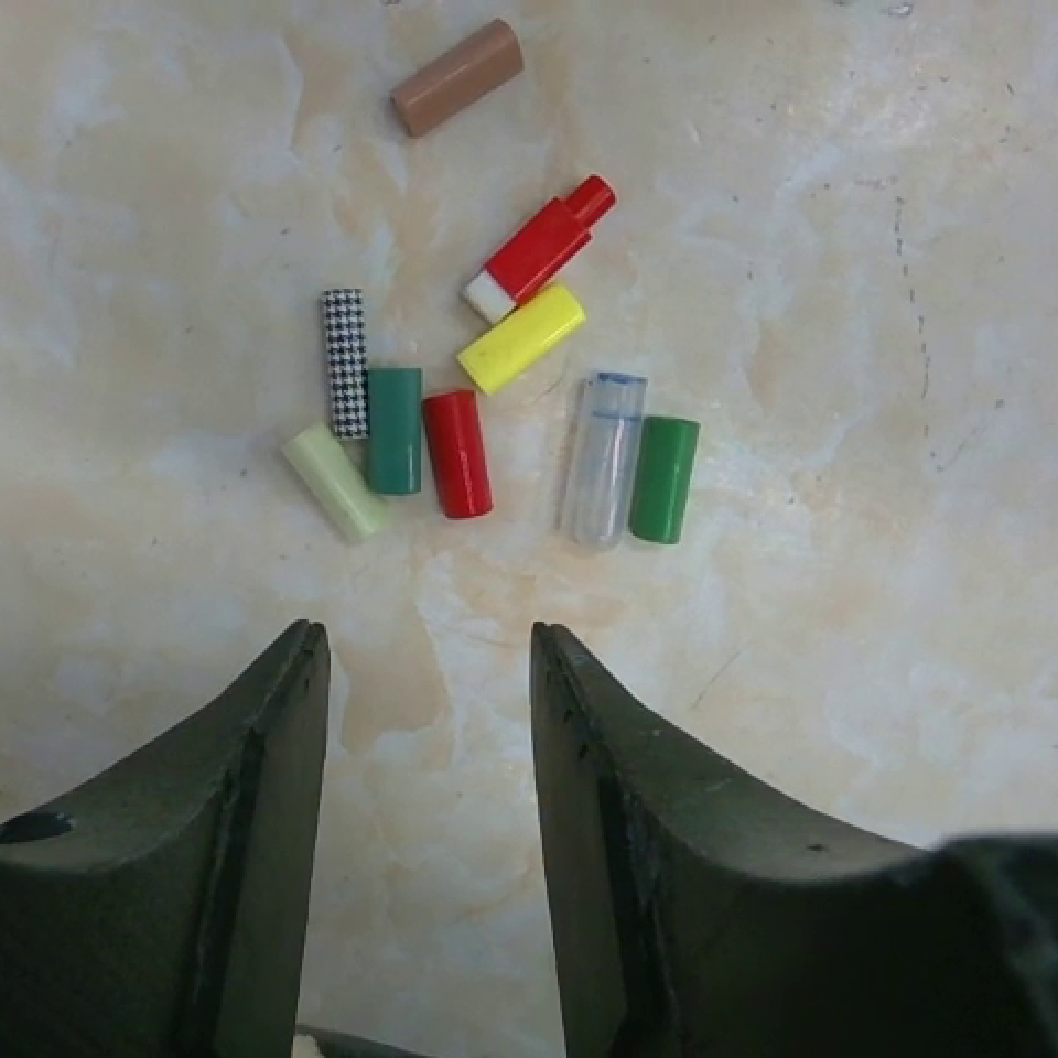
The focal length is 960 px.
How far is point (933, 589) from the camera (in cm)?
24.4
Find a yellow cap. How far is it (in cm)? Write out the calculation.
Pixel: (545, 320)
Opposite edges: (473, 376), (574, 299)
Size in the image = √((574 - 473)² + (376 - 299)²) = 127 px
True size ≈ 3.0 cm
Distance = focal length · true size / size in the image = 960 · 3.0 / 127 = 22.7 cm
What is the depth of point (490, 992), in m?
0.263
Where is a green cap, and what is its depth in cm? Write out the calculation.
Pixel: (668, 439)
Opposite edges: (652, 542), (672, 420)
Size in the image = √((672 - 652)² + (542 - 420)²) = 124 px
True size ≈ 3.0 cm
Distance = focal length · true size / size in the image = 960 · 3.0 / 124 = 23.2 cm
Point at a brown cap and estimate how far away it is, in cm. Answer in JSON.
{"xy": [479, 65], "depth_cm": 21.5}
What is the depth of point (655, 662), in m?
0.247
